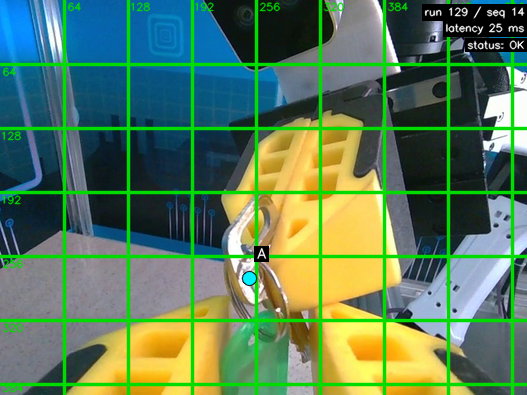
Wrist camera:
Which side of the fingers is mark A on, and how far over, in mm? left: 4 mm
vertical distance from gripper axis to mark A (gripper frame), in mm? up: 24 mm
